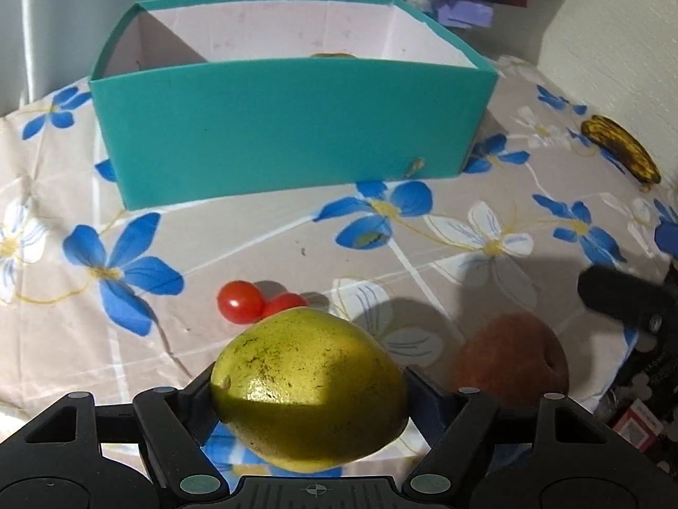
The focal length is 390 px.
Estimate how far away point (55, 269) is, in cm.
23.1
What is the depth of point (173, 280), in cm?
23.9
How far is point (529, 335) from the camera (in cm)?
17.8
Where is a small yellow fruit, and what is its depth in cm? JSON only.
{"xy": [306, 388], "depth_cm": 10.6}
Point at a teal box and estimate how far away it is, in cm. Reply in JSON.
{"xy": [234, 93], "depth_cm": 21.8}
